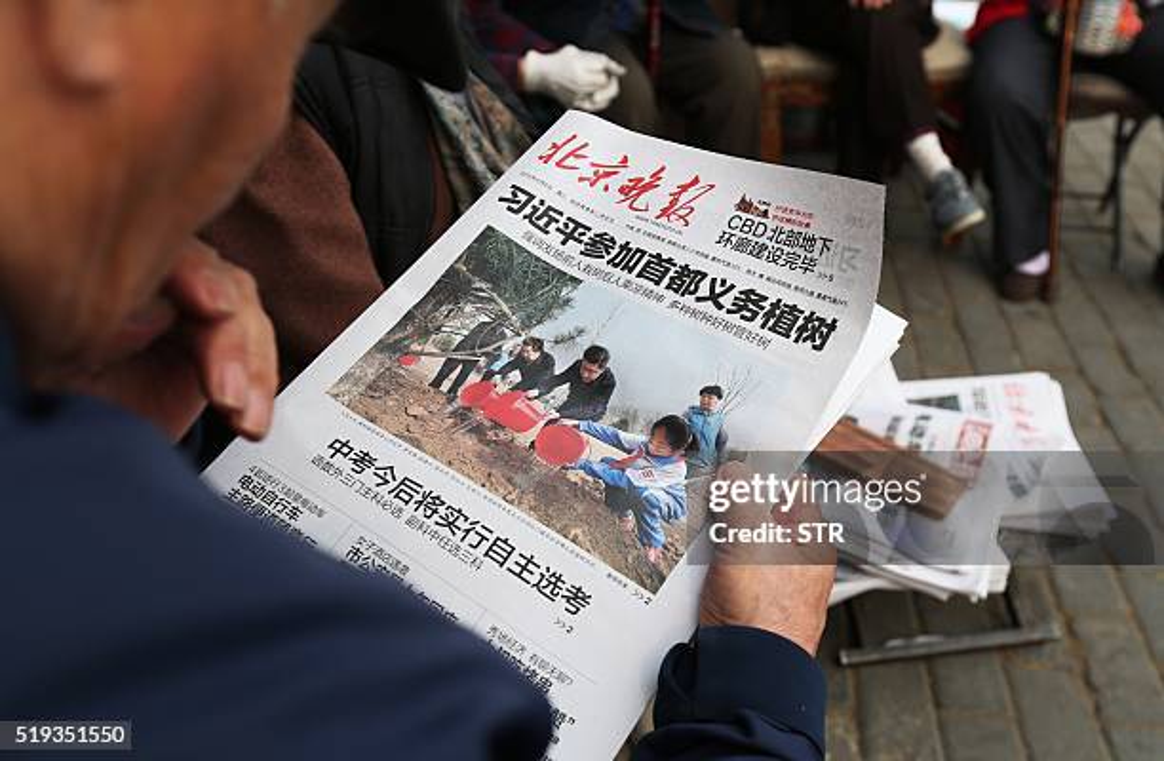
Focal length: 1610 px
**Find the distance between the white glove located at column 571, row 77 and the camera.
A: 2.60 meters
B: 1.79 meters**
A: 2.60 meters

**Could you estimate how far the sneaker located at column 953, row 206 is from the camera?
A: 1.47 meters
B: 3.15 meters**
B: 3.15 meters

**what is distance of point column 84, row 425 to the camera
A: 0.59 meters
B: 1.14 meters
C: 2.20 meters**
B: 1.14 meters

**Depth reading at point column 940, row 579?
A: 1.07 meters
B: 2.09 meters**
B: 2.09 meters

